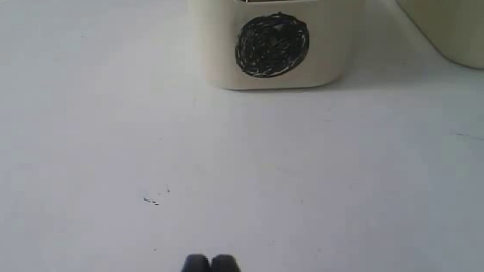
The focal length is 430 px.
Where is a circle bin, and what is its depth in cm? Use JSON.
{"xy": [275, 61], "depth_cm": 37.4}
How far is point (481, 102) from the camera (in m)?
0.38
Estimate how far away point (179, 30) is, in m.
0.51
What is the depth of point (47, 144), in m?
0.36
